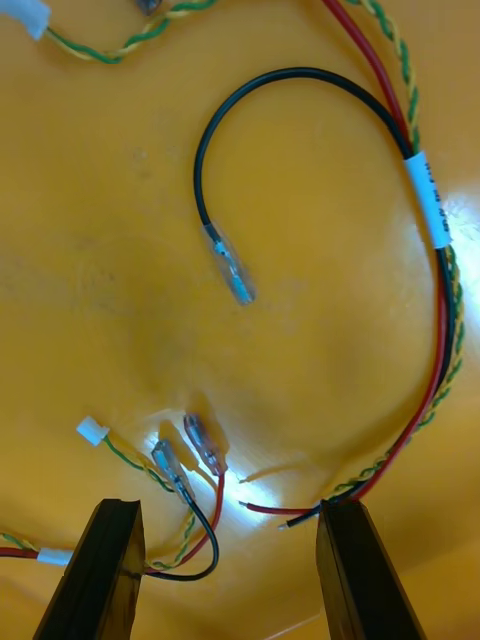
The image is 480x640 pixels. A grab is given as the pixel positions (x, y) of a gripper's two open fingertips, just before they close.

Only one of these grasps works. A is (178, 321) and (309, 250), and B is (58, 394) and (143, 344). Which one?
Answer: A

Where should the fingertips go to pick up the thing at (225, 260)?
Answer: [[149, 309], [318, 220]]

